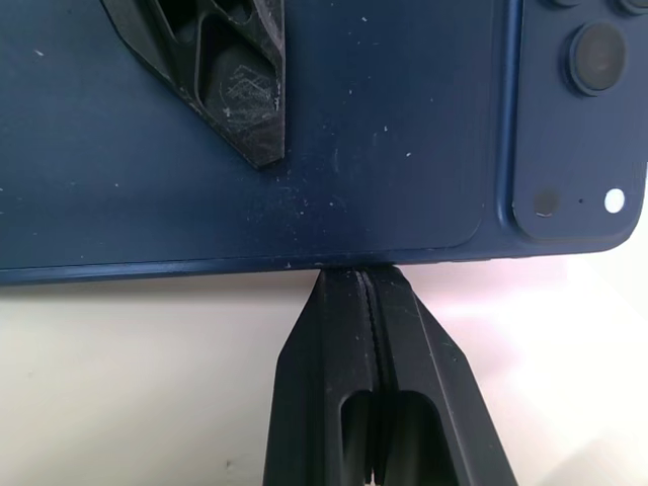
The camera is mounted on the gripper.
Operator: Give me the range from the camera to point (61, 266). A rough figure will do. Don't use digits.
Robot: eight centimetres
Operator: Give me the range from the camera to point (311, 324). A rough figure will do. Don't use digits.
Robot: seven centimetres
Operator: Give me the range from the camera to point (588, 185). A rough figure will do. Don't use digits.
Robot: nine centimetres
Operator: Give me the range from the camera to point (457, 27). A rough figure will do. Don't use digits.
Robot: eight centimetres
Operator: Give me the range from the camera to point (421, 184). A rough figure will do. Don't use digits.
Robot: nine centimetres
Operator: Give me the range from the camera to point (619, 144). A rough figure will do. Don't use digits.
Robot: nine centimetres
